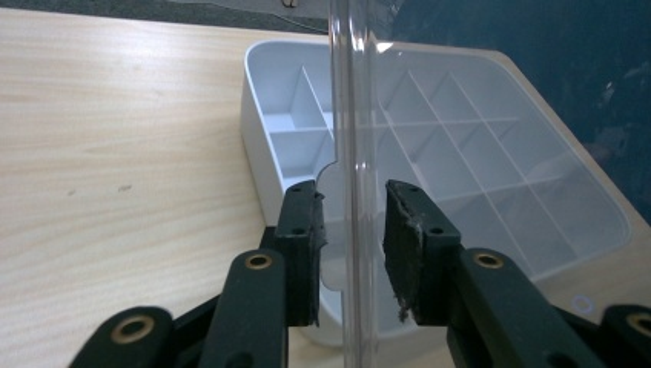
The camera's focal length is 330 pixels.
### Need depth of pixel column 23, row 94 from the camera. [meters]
approx. 0.260 m

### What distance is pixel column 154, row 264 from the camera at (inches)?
approx. 9.0 in

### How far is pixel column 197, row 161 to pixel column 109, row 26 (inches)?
approx. 6.9 in

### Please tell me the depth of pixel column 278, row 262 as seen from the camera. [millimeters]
approx. 69 mm

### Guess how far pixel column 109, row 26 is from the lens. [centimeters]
approx. 32.3 cm

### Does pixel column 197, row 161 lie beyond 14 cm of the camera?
yes

